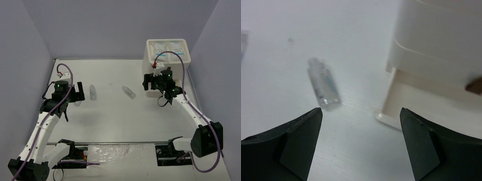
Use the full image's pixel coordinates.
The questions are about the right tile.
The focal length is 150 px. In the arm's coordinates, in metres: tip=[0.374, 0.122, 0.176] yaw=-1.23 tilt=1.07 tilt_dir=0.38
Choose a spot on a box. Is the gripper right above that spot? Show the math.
Box: pixel (436, 52)
Where the gripper would land: (367, 117)
Offset right in the image ≈ 0.090 m
Offset up in the image ≈ 0.068 m
Image right, in the arm's axes = (cos(yaw), sin(yaw)) = (cos(-1.23), sin(-1.23)) = (0.334, -0.942)
Image up, in the arm's axes = (-sin(yaw), cos(yaw)) = (0.942, 0.334)
Move = offset right × image right + offset up × image up = 0.090 × (0.334, -0.942) + 0.068 × (0.942, 0.334) = (0.094, -0.062) m
New position = tip + move = (0.374, 0.122) + (0.094, -0.062) = (0.468, 0.060) m
Length of the move = √(0.094² + (-0.062)²) = 0.113 m
Lined up (within 0.02 m)? 0.113 ≥ 0.02, so no
